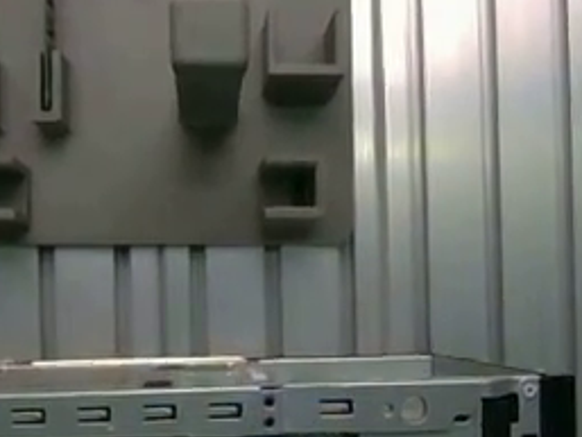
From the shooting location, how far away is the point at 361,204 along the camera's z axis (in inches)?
19.14

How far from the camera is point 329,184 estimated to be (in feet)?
1.577

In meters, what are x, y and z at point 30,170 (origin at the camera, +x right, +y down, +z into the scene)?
(-0.136, -0.024, 0.464)

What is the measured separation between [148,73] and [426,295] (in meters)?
0.189

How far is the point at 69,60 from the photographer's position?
47.2 centimetres

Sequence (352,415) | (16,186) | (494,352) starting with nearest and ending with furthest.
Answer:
1. (352,415)
2. (16,186)
3. (494,352)

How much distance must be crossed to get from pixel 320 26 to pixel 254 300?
0.149 m

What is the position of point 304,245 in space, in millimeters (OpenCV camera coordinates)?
(7, 15, 480)

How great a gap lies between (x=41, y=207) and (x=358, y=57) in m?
0.187

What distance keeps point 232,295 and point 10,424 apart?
0.196 meters

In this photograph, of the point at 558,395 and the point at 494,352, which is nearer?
the point at 558,395

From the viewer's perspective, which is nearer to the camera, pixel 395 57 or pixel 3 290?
pixel 3 290

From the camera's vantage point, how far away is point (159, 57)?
477 mm

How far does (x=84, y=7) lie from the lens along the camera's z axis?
475mm

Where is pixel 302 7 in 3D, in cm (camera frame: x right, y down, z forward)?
(0.5, -11.0, 48.8)

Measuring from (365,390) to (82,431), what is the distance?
0.097 meters

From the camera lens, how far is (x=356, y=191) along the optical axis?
1.597 ft

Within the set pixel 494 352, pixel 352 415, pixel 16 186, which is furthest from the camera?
pixel 494 352

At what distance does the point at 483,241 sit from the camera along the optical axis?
0.490 meters

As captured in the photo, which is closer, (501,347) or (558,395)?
(558,395)

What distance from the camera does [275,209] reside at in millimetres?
436

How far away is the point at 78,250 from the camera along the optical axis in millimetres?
469

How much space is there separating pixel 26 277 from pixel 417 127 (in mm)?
225
